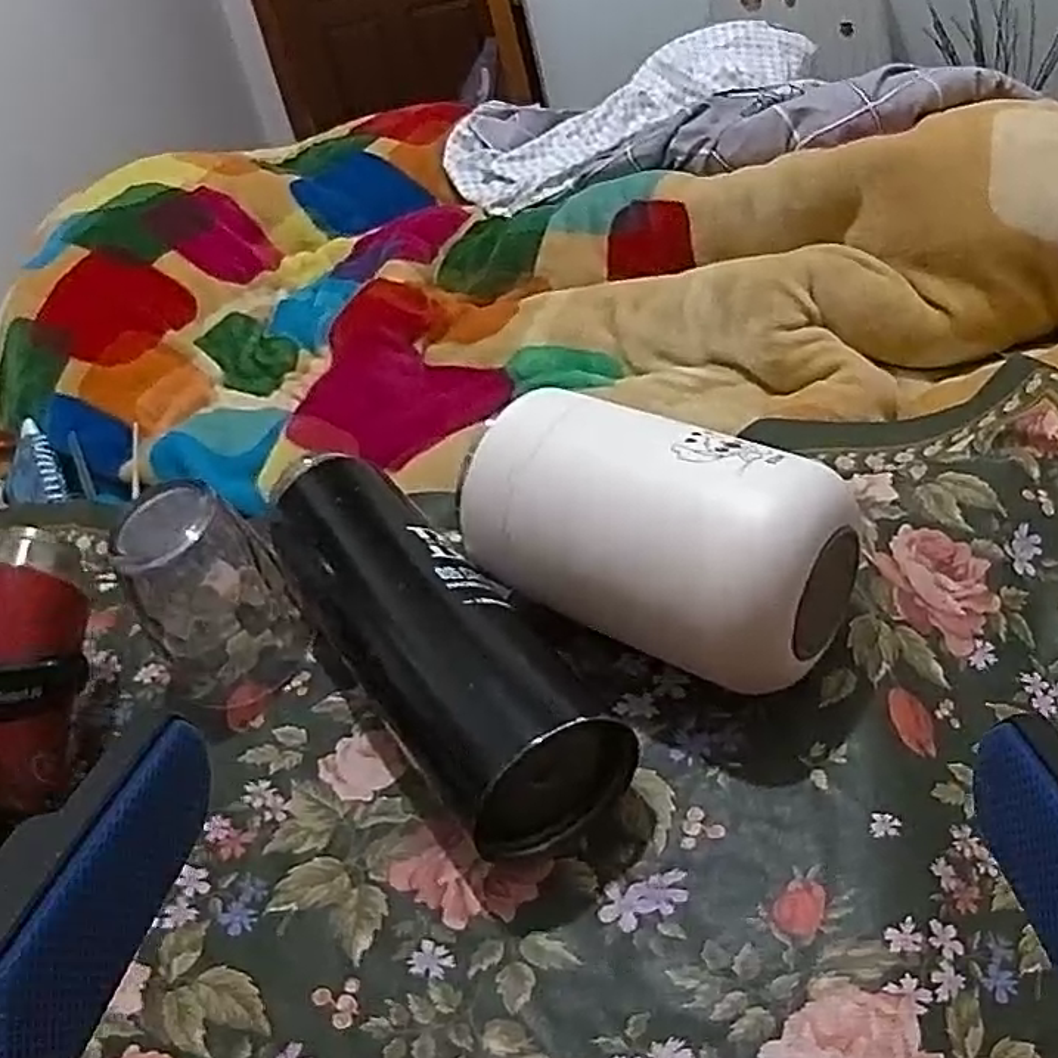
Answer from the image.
Question: Is a gripper opening of 0.1 m too small to fit around the long black flask at column 450, row 645?
Answer: No.

Question: Taking the long black flask at column 450, row 645 as the fixed target, in which direction, right or left, must the squat white flask at column 664, row 557 travel within the frame?
Answer: Left.

